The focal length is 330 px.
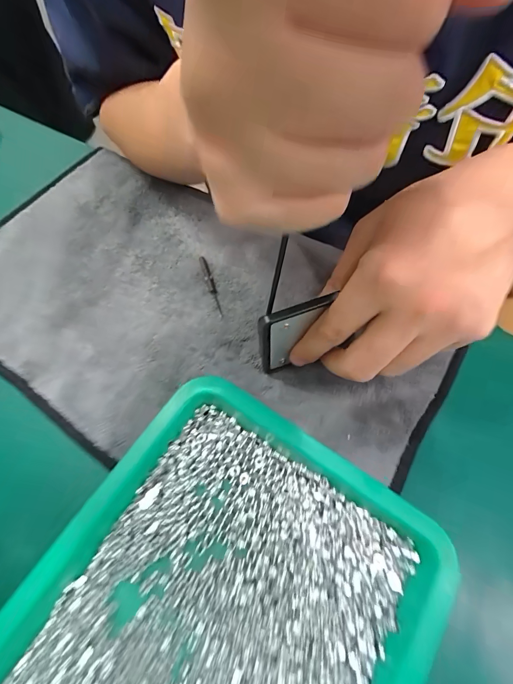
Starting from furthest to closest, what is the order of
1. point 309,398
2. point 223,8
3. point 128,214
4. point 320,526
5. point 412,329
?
1. point 128,214
2. point 309,398
3. point 320,526
4. point 412,329
5. point 223,8

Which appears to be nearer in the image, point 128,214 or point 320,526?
point 320,526

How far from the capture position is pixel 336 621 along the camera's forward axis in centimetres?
16.4

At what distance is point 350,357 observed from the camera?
0.579ft

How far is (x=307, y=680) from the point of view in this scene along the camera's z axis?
156mm

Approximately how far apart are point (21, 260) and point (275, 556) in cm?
28.8

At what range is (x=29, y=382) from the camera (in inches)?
8.92

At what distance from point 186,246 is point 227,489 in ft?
0.64

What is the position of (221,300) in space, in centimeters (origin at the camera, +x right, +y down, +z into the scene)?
(-2.8, -3.3, 25.7)

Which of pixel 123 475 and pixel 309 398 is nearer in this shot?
pixel 123 475

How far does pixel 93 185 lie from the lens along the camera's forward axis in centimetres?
30.5

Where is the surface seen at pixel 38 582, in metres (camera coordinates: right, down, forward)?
(-0.110, 0.122, 0.165)

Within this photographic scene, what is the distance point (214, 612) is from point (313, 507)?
73mm

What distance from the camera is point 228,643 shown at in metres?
0.16

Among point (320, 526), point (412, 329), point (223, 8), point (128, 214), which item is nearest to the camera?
point (223, 8)

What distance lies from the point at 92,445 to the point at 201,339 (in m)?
0.10

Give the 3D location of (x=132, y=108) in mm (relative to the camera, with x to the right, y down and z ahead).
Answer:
(-90, -170, 238)

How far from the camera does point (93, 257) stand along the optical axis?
273 millimetres

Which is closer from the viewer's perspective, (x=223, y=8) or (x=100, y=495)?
(x=223, y=8)

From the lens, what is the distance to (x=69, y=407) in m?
0.22

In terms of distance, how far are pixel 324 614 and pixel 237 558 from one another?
0.05 m

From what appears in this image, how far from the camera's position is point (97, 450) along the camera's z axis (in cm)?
20.7

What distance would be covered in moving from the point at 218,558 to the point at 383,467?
0.11m
